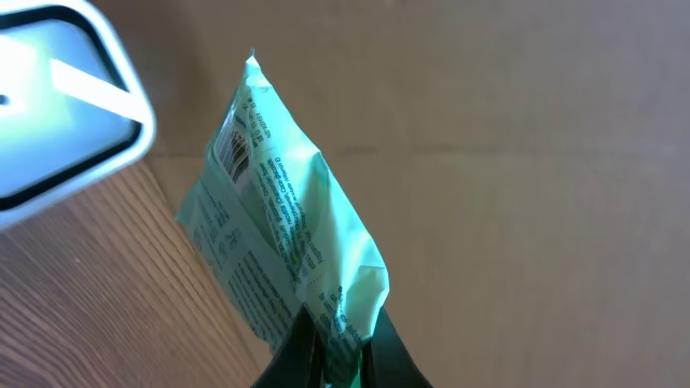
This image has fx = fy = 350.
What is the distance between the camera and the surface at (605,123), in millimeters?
206 mm.
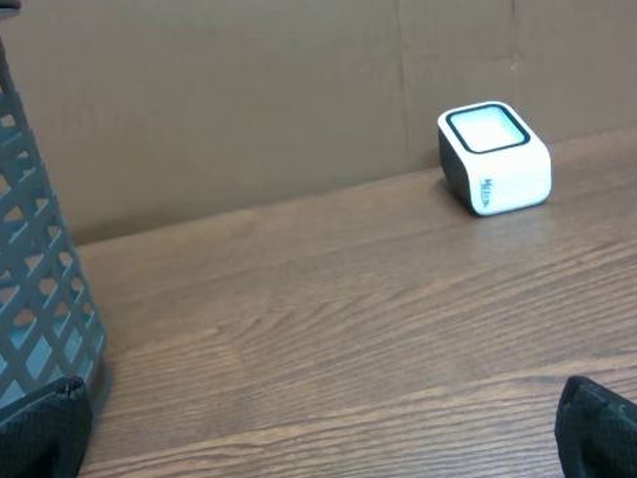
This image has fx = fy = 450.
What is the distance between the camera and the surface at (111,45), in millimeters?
537 mm.
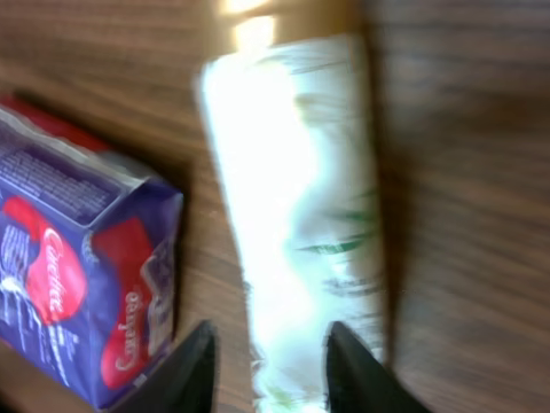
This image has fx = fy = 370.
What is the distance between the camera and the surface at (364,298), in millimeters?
133 mm.
